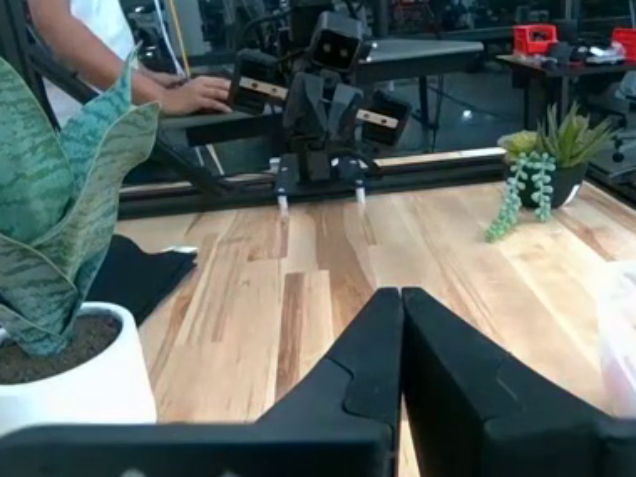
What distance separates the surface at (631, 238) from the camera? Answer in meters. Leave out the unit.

0.546

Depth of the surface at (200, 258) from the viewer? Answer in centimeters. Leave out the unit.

62.3

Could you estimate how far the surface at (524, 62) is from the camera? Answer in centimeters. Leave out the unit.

262.9

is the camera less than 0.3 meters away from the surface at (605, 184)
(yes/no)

no

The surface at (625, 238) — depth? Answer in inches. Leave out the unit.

21.6

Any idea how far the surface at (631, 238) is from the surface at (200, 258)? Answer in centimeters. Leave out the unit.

46.7

